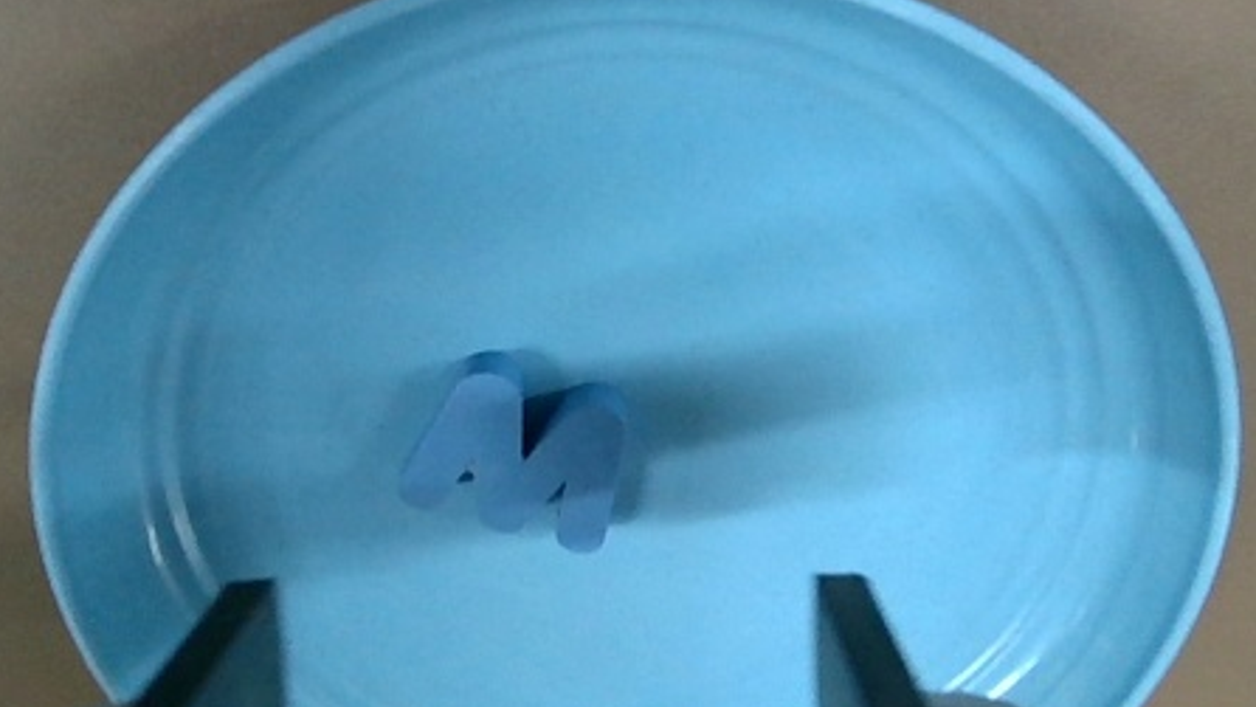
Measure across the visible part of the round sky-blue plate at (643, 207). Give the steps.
Real size ~ 18.9 cm
Edges: (32, 415), (1237, 415)
Size in pixels = 1237 - 32 = 1205 px
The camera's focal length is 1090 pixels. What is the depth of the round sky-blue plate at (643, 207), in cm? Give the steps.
Distance = focal length * real size / size in pixels = 1090 * 18.9 / 1205 = 17.1 cm
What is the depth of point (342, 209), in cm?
17.5
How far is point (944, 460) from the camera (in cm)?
19.6
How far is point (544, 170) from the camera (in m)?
0.174
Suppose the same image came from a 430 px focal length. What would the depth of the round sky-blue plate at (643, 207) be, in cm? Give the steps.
Distance = focal length * real size / size in pixels = 430 * 18.9 / 1205 = 6.7 cm
